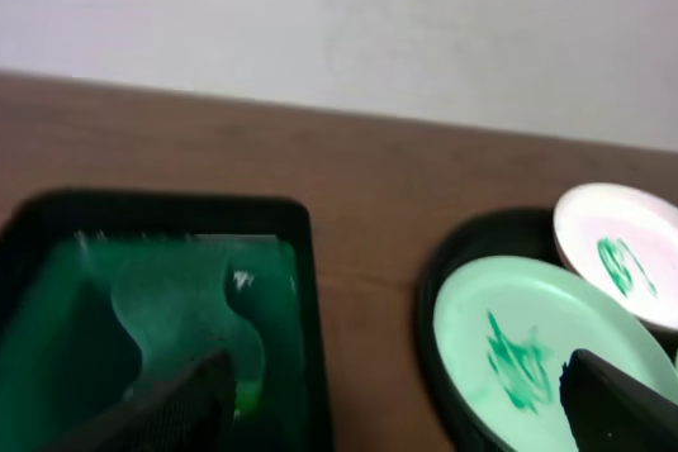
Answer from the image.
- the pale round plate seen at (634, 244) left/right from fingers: 24.6 cm to the right
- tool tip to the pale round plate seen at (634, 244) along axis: 30.7 cm
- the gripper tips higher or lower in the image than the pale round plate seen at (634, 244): lower
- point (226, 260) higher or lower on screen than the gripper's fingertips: higher
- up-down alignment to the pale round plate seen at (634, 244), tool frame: 13.6 cm down
